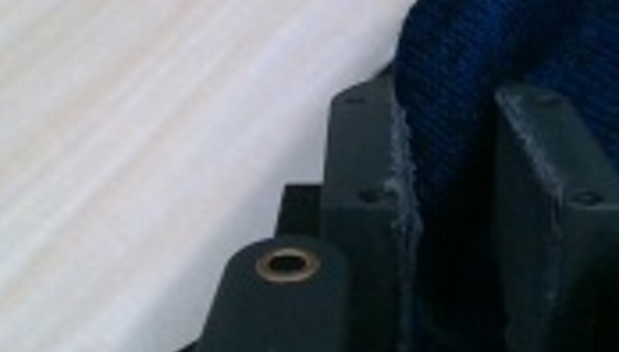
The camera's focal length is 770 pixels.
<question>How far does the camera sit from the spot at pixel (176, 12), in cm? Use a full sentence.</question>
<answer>From where the picture was taken, the spot at pixel (176, 12) is about 27.1 cm away.</answer>
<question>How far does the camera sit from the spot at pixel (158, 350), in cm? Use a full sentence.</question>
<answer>From where the picture was taken, the spot at pixel (158, 350) is about 21.6 cm away.</answer>
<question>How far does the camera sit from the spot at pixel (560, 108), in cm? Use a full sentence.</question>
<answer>From where the picture was taken, the spot at pixel (560, 108) is about 9.1 cm away.</answer>
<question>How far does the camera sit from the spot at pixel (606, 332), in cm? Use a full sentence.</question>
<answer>From where the picture was taken, the spot at pixel (606, 332) is about 7.6 cm away.</answer>
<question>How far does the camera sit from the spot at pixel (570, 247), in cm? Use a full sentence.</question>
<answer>From where the picture was taken, the spot at pixel (570, 247) is about 7.3 cm away.</answer>
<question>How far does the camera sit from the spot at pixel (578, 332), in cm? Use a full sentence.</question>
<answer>From where the picture was taken, the spot at pixel (578, 332) is about 7.7 cm away.</answer>
